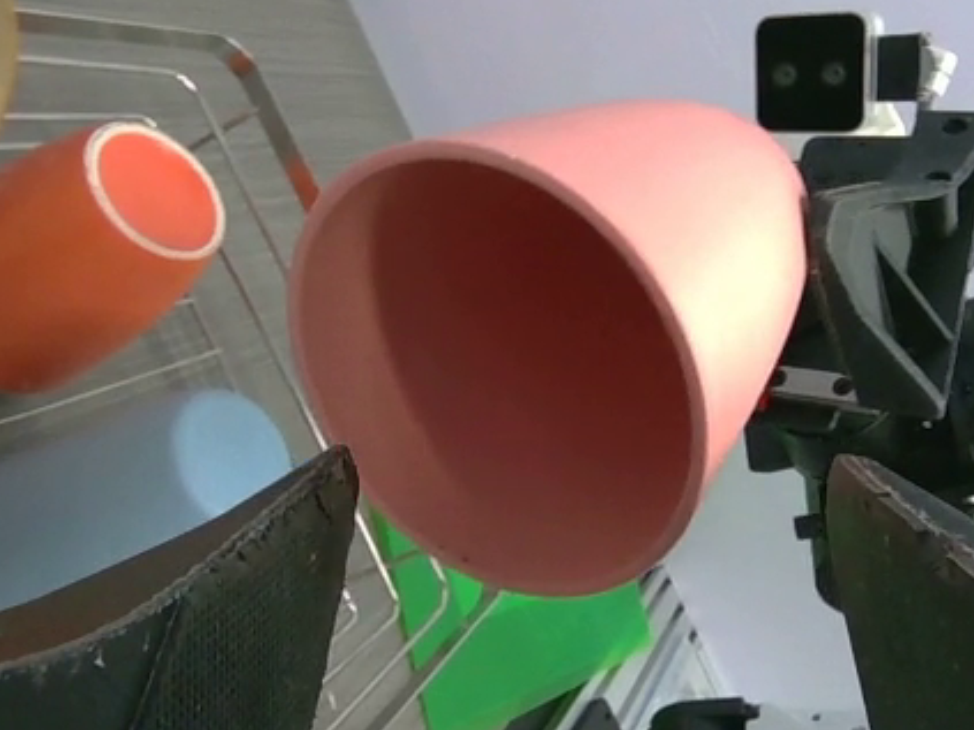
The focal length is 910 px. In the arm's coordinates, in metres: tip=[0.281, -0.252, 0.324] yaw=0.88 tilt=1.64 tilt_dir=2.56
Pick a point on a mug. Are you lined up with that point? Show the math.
Mug: pixel (77, 245)
Where the gripper would land, going straight down: (462, 522)
Offset right in the image ~ -0.042 m
Offset up in the image ~ 0.160 m
Image right, in the arm's axes = (cos(yaw), sin(yaw)) = (cos(0.88), sin(0.88)) = (0.637, 0.771)
Image up, in the arm's axes = (-sin(yaw), cos(yaw)) = (-0.771, 0.637)
Move = offset right * image right + offset up * image up = -0.042 * (0.637, 0.771) + 0.160 * (-0.771, 0.637) = (-0.150, 0.070) m
New position = tip + move = (0.281, -0.252) + (-0.150, 0.070) = (0.131, -0.182) m
Distance to move = sqrt((-0.150)**2 + 0.070**2) = 0.166 m
Lined up (within 0.02 m)? 0.166 >= 0.02, so no
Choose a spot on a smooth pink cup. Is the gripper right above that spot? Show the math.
Smooth pink cup: pixel (542, 307)
Where the gripper would land, going straight down: (462, 522)
Offset right in the image ~ 0.001 m
Offset up in the image ~ 0.052 m
Image right, in the arm's axes = (cos(yaw), sin(yaw)) = (cos(0.88), sin(0.88)) = (0.637, 0.771)
Image up, in the arm's axes = (-sin(yaw), cos(yaw)) = (-0.771, 0.637)
Move = offset right * image right + offset up * image up = 0.001 * (0.637, 0.771) + 0.052 * (-0.771, 0.637) = (-0.039, 0.034) m
New position = tip + move = (0.281, -0.252) + (-0.039, 0.034) = (0.242, -0.218) m
Distance to move = sqrt((-0.039)**2 + 0.034**2) = 0.052 m
Lined up (within 0.02 m)? 0.052 >= 0.02, so no
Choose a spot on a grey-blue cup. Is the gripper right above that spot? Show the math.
Grey-blue cup: pixel (61, 510)
Where the gripper would land, going straight down: (462, 522)
Offset right in the image ~ 0.005 m (measured parallel to the ground, though from here the point appears left of the landing spot)
Offset up in the image ~ 0.088 m
Image right, in the arm's axes = (cos(yaw), sin(yaw)) = (cos(0.88), sin(0.88)) = (0.637, 0.771)
Image up, in the arm's axes = (-sin(yaw), cos(yaw)) = (-0.771, 0.637)
Move = offset right * image right + offset up * image up = 0.005 * (0.637, 0.771) + 0.088 * (-0.771, 0.637) = (-0.065, 0.060) m
New position = tip + move = (0.281, -0.252) + (-0.065, 0.060) = (0.216, -0.192) m
Distance to move = sqrt((-0.065)**2 + 0.060**2) = 0.088 m
Lined up (within 0.02 m)? 0.088 >= 0.02, so no
